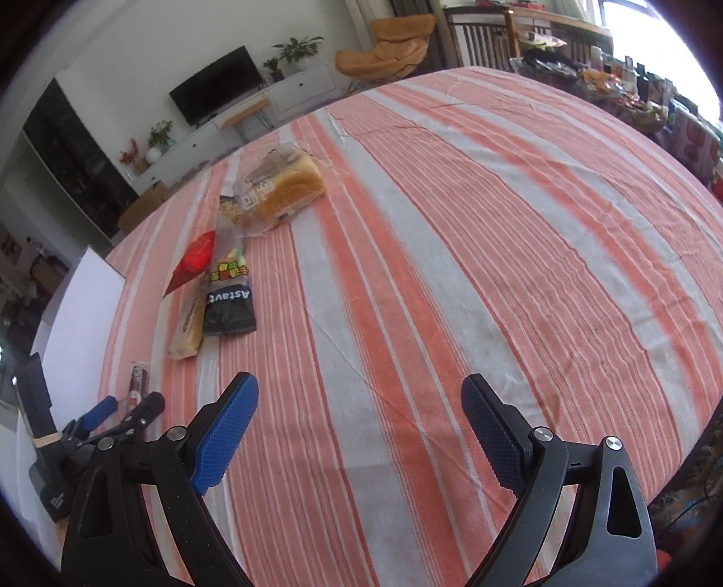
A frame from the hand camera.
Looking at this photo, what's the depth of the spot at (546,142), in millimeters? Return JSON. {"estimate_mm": 221}
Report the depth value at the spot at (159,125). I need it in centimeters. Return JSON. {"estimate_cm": 189.0}
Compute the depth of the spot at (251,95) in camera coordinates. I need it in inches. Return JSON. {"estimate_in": 80.3}
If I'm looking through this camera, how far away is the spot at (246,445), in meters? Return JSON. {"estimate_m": 0.154}
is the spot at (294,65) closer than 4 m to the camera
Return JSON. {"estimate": true}
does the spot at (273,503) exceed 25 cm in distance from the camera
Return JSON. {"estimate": false}
